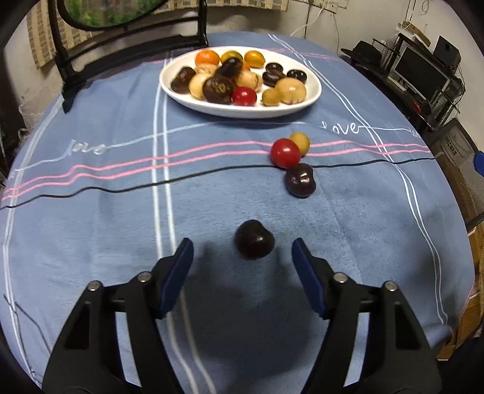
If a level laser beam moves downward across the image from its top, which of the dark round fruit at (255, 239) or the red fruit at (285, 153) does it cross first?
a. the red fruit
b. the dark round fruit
a
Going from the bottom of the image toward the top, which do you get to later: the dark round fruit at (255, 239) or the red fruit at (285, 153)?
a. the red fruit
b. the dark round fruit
a
